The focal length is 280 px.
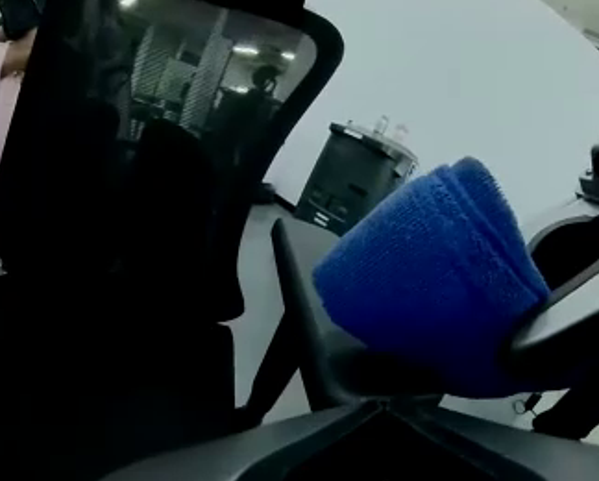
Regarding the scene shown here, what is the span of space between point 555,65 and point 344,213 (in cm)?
196.7

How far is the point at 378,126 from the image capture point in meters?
1.82

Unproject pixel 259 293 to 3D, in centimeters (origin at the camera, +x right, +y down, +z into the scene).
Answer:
(-24.6, 31.5, 171.3)

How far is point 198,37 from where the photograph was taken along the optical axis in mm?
398

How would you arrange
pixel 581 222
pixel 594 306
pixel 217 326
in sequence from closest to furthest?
pixel 594 306 → pixel 581 222 → pixel 217 326

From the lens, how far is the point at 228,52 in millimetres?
411

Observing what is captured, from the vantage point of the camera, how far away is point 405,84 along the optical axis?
2215 mm

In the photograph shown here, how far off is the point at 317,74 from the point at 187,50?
0.678ft

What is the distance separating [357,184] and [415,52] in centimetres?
156.9

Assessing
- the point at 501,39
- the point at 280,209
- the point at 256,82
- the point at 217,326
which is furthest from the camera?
the point at 280,209

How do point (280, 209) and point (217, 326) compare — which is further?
point (280, 209)

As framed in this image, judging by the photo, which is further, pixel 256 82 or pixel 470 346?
pixel 256 82

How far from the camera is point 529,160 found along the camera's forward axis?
1.54 meters

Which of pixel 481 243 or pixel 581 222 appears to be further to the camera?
pixel 581 222

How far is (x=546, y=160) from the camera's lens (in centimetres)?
145.6

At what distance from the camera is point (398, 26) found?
2.25 metres

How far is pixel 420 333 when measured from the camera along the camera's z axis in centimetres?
9.3

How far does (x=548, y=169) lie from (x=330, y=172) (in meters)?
1.56

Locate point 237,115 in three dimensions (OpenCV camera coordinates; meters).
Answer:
(-0.101, -0.192, 0.432)

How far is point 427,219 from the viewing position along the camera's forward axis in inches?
3.40

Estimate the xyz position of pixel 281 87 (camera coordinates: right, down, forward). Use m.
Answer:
(-0.037, -0.244, 0.436)

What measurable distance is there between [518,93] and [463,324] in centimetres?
242.1

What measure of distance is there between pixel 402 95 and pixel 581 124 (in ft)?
4.89
